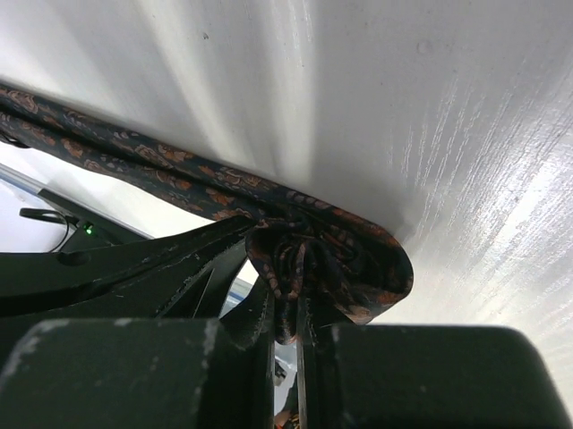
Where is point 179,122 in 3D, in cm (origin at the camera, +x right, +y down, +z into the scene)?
(-4.6, -4.6, 13.7)

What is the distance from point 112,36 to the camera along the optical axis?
0.111m

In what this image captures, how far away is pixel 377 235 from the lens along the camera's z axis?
124 millimetres

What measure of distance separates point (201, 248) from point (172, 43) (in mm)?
70

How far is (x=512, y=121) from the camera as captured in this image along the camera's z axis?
0.074m

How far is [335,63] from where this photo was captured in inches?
3.28

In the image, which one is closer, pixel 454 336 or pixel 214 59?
pixel 454 336

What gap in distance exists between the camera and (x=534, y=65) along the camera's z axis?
0.063 metres

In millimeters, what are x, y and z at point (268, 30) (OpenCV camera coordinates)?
(-6, -52, 84)

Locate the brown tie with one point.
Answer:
(349, 259)

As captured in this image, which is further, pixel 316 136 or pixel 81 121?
pixel 81 121

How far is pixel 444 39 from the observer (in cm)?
6.6

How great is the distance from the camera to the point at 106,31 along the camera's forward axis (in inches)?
4.35

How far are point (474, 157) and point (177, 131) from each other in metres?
0.114

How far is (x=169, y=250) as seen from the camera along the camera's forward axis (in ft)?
0.393

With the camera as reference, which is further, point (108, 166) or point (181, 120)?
point (108, 166)

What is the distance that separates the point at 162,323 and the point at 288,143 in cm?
9.3

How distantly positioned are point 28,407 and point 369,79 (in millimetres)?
86
